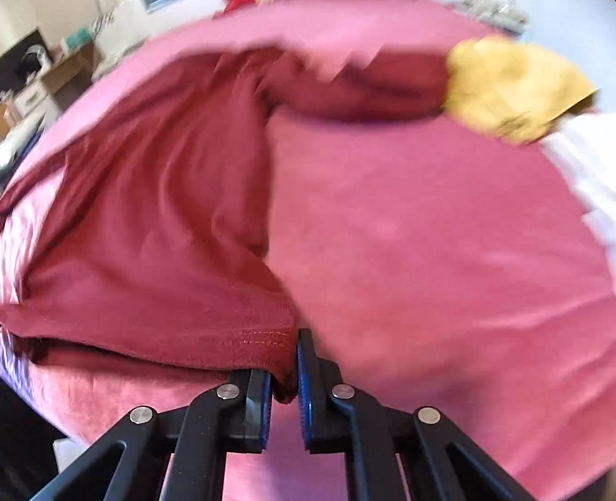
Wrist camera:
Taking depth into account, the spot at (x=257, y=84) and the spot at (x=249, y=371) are 315 millimeters apart.
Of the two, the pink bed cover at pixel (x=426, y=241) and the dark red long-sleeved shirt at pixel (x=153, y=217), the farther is the dark red long-sleeved shirt.
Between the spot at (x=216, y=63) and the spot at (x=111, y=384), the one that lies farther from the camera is the spot at (x=216, y=63).
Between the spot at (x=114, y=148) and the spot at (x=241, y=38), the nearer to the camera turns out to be the spot at (x=114, y=148).
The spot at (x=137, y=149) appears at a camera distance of 251 millimeters.
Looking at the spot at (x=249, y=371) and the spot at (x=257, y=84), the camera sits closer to the spot at (x=249, y=371).
